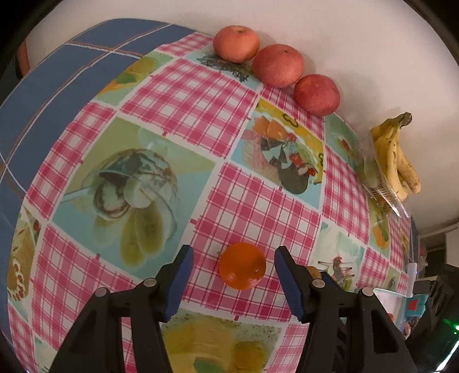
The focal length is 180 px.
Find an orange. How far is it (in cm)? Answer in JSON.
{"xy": [242, 265], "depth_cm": 11.5}
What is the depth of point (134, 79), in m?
0.14
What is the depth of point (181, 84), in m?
0.16
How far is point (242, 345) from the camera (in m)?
0.12
